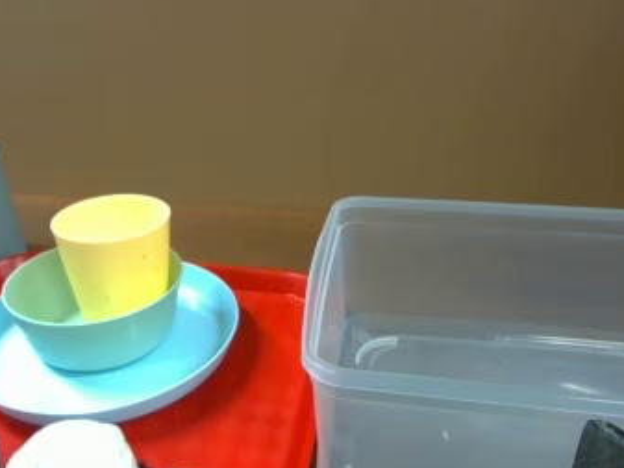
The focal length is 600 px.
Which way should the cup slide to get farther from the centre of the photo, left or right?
Left.
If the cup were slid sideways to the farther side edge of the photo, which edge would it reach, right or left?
Right.
